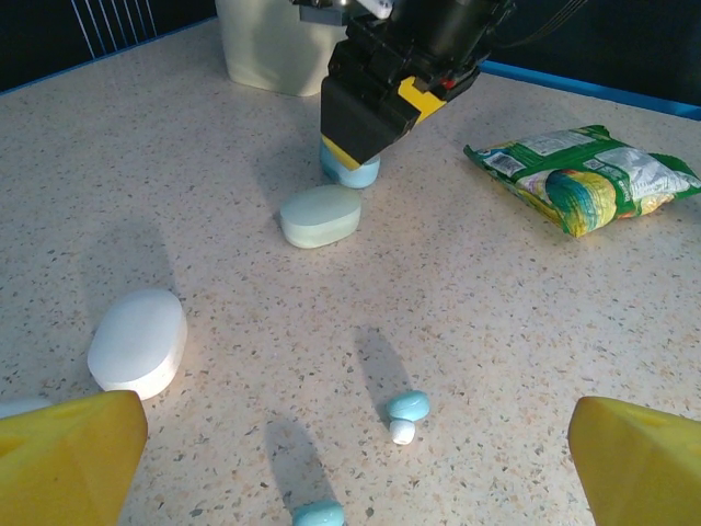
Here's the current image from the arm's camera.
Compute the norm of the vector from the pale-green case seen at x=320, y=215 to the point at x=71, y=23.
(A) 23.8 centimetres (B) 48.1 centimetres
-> (B) 48.1 centimetres
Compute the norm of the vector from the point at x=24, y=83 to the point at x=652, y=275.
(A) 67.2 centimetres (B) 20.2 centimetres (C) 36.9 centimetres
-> (A) 67.2 centimetres
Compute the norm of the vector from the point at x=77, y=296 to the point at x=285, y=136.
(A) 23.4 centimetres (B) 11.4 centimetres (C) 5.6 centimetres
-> (A) 23.4 centimetres
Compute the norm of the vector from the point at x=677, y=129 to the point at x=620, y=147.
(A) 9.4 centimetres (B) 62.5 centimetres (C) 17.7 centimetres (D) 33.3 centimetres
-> (C) 17.7 centimetres
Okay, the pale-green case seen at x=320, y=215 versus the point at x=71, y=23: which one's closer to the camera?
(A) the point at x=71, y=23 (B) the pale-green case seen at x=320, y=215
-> (B) the pale-green case seen at x=320, y=215
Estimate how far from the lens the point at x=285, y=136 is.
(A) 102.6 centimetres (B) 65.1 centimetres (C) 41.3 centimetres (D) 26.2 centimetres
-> (C) 41.3 centimetres
